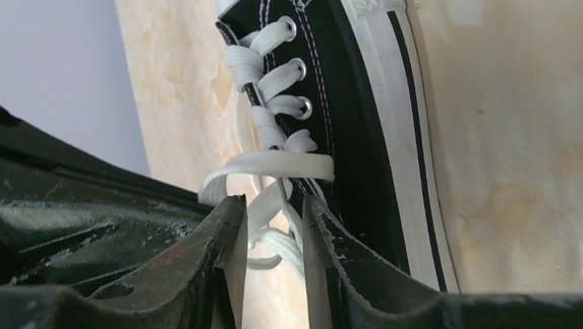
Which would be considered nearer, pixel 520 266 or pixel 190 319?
pixel 190 319

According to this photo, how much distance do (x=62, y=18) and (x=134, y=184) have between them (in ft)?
1.875

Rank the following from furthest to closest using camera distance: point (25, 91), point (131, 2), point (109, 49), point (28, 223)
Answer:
point (109, 49) → point (25, 91) → point (131, 2) → point (28, 223)

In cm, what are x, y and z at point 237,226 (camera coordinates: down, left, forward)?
(1.7, 1.5, 12.5)

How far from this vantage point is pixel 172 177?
0.514 metres

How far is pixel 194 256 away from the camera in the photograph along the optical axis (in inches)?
3.60

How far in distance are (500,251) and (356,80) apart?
74 mm

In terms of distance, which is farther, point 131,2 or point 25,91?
point 25,91

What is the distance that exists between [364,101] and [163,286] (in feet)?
0.323

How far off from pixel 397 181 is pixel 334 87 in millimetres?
41

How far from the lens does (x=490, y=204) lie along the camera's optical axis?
147 mm

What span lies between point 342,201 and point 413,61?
57 millimetres

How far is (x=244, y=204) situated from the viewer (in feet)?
0.478

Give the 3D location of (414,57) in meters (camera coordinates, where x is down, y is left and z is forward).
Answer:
(-0.038, -0.043, 0.154)

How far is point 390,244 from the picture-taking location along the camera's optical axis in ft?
0.505

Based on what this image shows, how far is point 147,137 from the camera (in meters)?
0.585

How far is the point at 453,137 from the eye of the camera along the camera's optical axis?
0.154m

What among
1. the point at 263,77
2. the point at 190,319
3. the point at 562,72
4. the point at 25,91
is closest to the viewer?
the point at 190,319

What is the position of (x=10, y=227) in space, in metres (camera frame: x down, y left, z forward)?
(0.020, 0.089, 0.137)

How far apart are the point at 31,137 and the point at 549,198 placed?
0.161 m

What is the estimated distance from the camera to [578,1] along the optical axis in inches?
4.32

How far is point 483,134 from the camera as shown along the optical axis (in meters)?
0.143

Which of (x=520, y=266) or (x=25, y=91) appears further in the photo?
(x=25, y=91)
